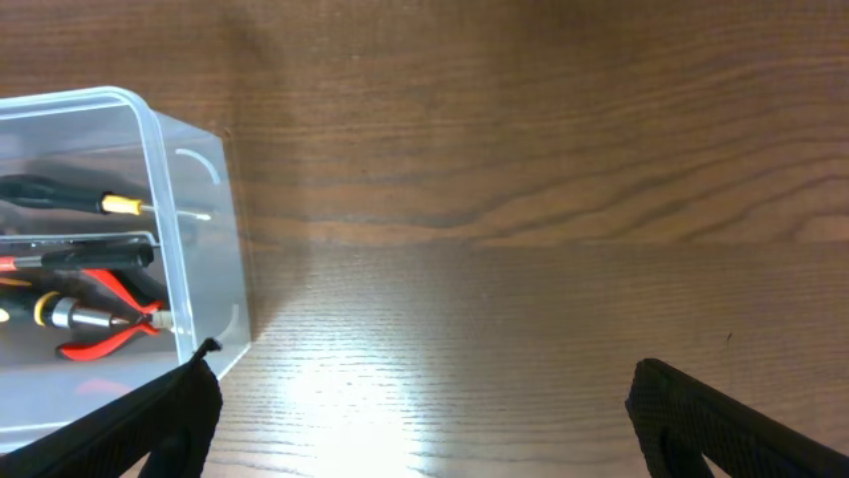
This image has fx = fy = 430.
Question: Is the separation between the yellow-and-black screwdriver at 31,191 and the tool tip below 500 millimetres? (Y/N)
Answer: Y

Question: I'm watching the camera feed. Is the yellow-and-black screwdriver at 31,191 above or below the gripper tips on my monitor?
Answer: above

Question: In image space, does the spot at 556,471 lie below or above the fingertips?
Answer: below

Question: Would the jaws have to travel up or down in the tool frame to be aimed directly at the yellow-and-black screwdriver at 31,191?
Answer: down

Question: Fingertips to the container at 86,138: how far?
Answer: 13.6 inches

